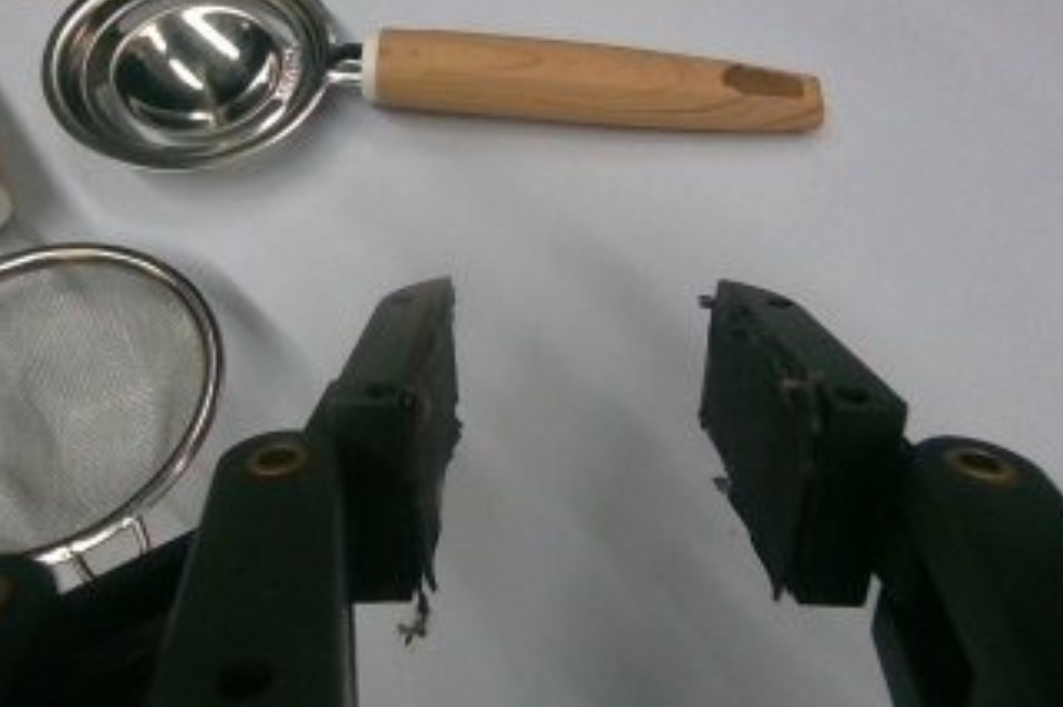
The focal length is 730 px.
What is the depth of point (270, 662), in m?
0.048
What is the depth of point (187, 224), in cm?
18.4
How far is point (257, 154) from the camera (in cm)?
19.2
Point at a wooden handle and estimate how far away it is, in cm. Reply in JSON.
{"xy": [446, 71], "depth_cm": 18.3}
